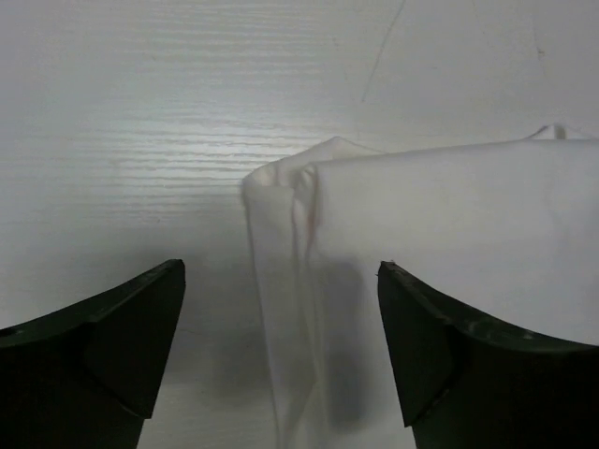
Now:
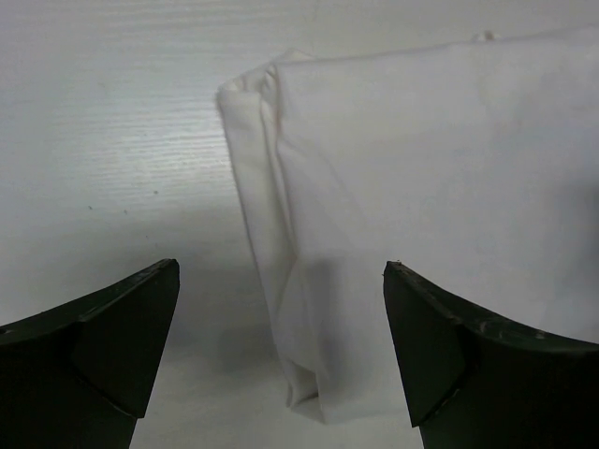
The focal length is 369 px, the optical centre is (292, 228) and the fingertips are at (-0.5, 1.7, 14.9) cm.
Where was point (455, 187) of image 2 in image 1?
[509, 301]
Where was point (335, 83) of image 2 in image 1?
[380, 182]
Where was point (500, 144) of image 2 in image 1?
[565, 256]
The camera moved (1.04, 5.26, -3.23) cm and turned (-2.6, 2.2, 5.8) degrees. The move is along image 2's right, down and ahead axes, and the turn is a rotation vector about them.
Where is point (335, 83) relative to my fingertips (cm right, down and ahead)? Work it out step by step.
Match in image 1: (380, 182)
Lens distortion: small
Without the rotation = (380, 182) rotated by (2.6, -2.2, -5.8) degrees = (360, 157)
Parallax in y = 157 - 83 = 74 px
Pixels from centre = 157 - 228 = -71 px
Depth = (focal length * move down - pixels from centre * move ahead) / parallax = (369 * 5.26 - (-71) * (-3.23)) / 74 = (1940.94 - 229.33) / 74 = 1711.61 / 74 = 23.1 cm
Right of the camera = (x - centre x) * depth / focal length = (335 - 292) * 23.1 / 369 = 2.7 cm
Down from the camera = (y - centre y) * depth / focal length = (83 - 228) * 23.1 / 369 = -9.1 cm
From the fingertips = (right, down, depth) - fingertips = (2.7, -9.1, 23.1) - (-0.5, 1.7, 14.9) = (3.2, -10.8, 8.2) cm
Between the fingers? no
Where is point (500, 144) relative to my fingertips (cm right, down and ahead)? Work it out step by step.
Match in image 1: (565, 256)
Lens distortion: small
Without the rotation = (565, 256) rotated by (2.6, -2.2, -5.8) degrees = (544, 212)
Parallax in y = 212 - 144 = 68 px
Pixels from centre = 212 - 228 = -16 px
Depth = (focal length * move down - pixels from centre * move ahead) / parallax = (369 * 5.26 - (-16) * (-3.23)) / 68 = (1940.94 - 51.68) / 68 = 1889.26 / 68 = 27.8 cm
Right of the camera ≈ 15.9 cm
Down from the camera ≈ -6.4 cm
From the fingertips = (right, down, depth) - fingertips = (15.9, -6.4, 27.8) - (-0.5, 1.7, 14.9) = (16.4, -8.1, 12.9) cm
Between the fingers? no
